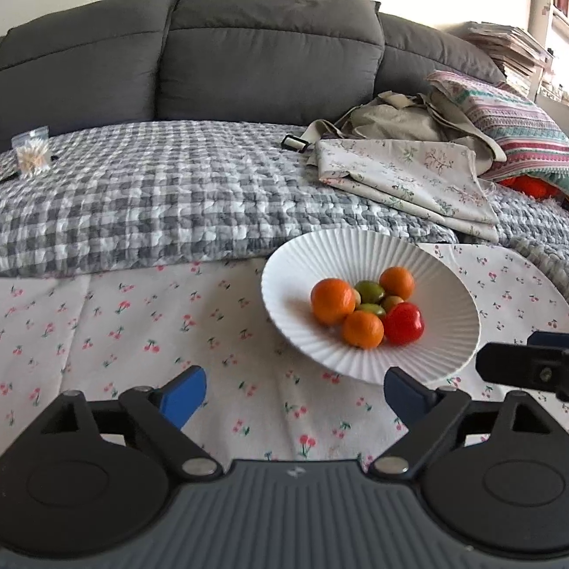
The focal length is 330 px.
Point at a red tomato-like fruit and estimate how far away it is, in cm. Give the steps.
Pixel: (403, 323)
Endpoints: (393, 307), (411, 343)
Span in the image = √((411 − 393)² + (343 − 307)²) = 40 px
True span ≈ 3.7 cm
Depth = focal length × true span ÷ span in the image = 330 × 3.7 ÷ 40 = 30.5 cm
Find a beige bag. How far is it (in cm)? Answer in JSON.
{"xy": [395, 118], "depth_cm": 62.5}
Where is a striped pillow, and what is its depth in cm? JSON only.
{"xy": [518, 118], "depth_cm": 53.1}
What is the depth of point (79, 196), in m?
0.332
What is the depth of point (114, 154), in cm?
46.7
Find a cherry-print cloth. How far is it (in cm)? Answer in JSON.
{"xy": [124, 332], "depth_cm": 27.8}
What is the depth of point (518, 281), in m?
0.382
